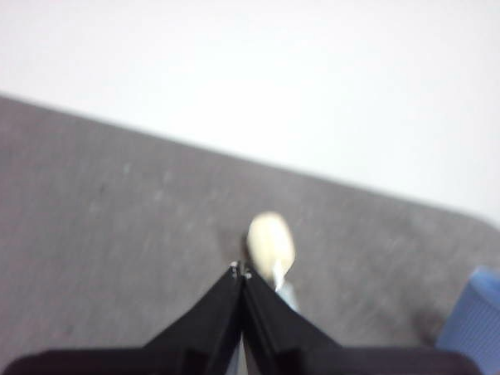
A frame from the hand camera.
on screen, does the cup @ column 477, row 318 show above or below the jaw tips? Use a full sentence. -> The cup @ column 477, row 318 appears below the jaw tips in the picture.
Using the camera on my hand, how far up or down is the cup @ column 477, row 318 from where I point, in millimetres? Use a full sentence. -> Relative to where the jaws point in the wrist view, the cup @ column 477, row 318 is 183 millimetres down.
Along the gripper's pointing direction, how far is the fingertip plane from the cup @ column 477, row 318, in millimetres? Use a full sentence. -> In the gripper's forward direction, the gap from the tips to the cup @ column 477, row 318 measures 212 millimetres.
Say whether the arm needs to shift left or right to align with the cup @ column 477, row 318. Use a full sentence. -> Measured against the claw, the cup @ column 477, row 318 lies right.
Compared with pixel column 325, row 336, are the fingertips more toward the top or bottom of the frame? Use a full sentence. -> The fingertips are nearer the top of the frame than pixel column 325, row 336.
